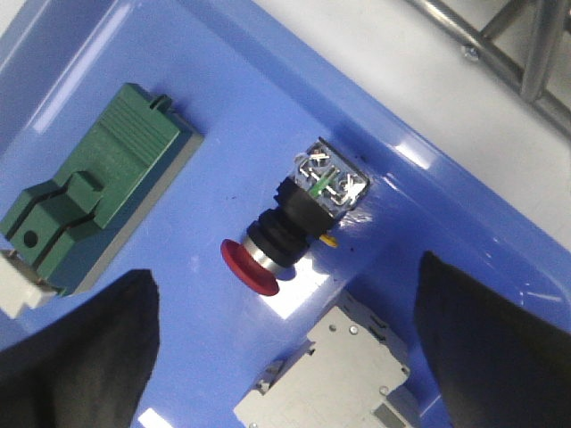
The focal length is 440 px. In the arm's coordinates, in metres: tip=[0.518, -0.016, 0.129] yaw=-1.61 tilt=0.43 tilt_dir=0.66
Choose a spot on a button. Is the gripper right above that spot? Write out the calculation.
Button: pixel (289, 228)
Spot straight below the gripper: (342, 255)
Error right in the picture ≈ -0.022 m
Error up in the picture ≈ 0.015 m
Picture right, in the arm's axes = (cos(yaw), sin(yaw)) = (cos(-1.61), sin(-1.61)) = (-0.039, -0.999)
Picture up, in the arm's axes = (-sin(yaw), cos(yaw)) = (0.999, -0.039)
Move = error right × picture right + error up × picture up = -0.022 × (-0.039, -0.999) + 0.015 × (0.999, -0.039) = (0.016, 0.021) m
Target = tip + move = (0.518, -0.016) + (0.016, 0.021) = (0.534, 0.005) m
Length of the move = √(0.016² + 0.021²) = 0.026 m
Lined up (within 0.02 m)? 0.026 ≥ 0.02, so no
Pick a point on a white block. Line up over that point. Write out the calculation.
White block: pixel (335, 379)
Spot straight below the gripper: (342, 255)
Error right in the picture ≈ 0.004 m
Error up in the picture ≈ -0.047 m
Picture right, in the arm's axes = (cos(yaw), sin(yaw)) = (cos(-1.61), sin(-1.61)) = (-0.039, -0.999)
Picture up, in the arm's axes = (-sin(yaw), cos(yaw)) = (0.999, -0.039)
Move = error right × picture right + error up × picture up = 0.004 × (-0.039, -0.999) + (-0.047) × (0.999, -0.039) = (-0.047, -0.002) m
Target = tip + move = (0.518, -0.016) + (-0.047, -0.002) = (0.471, -0.018) m
Length of the move = √((-0.047)² + (-0.002)²) = 0.047 m
Lined up before the move (within 0.02 m)? 0.047 ≥ 0.02, so no
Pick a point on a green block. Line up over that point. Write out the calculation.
Green block: pixel (89, 209)
Spot straight below the gripper: (342, 255)
Error right in the picture ≈ -0.122 m
Error up in the picture ≈ 0.020 m
Picture right, in the arm's axes = (cos(yaw), sin(yaw)) = (cos(-1.61), sin(-1.61)) = (-0.039, -0.999)
Picture up, in the arm's axes = (-sin(yaw), cos(yaw)) = (0.999, -0.039)
Move = error right × picture right + error up × picture up = -0.122 × (-0.039, -0.999) + 0.020 × (0.999, -0.039) = (0.025, 0.121) m
Target = tip + move = (0.518, -0.016) + (0.025, 0.121) = (0.543, 0.105) m
Length of the move = √(0.025² + 0.121²) = 0.124 m
Lined up before the move (within 0.02 m)? 0.124 ≥ 0.02, so no
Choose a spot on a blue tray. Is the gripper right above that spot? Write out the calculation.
Blue tray: pixel (232, 116)
Spot straight below the gripper: (342, 255)
Error right in the picture ≈ -0.062 m
Error up in the picture ≈ 0.072 m
Picture right, in the arm's axes = (cos(yaw), sin(yaw)) = (cos(-1.61), sin(-1.61)) = (-0.039, -0.999)
Picture up, in the arm's axes = (-sin(yaw), cos(yaw)) = (0.999, -0.039)
Move = error right × picture right + error up × picture up = -0.062 × (-0.039, -0.999) + 0.072 × (0.999, -0.039) = (0.074, 0.059) m
Target = tip + move = (0.518, -0.016) + (0.074, 0.059) = (0.592, 0.043) m
Length of the move = √(0.074² + 0.059²) = 0.095 m
Lined up (within 0.02 m)? 0.095 ≥ 0.02, so no
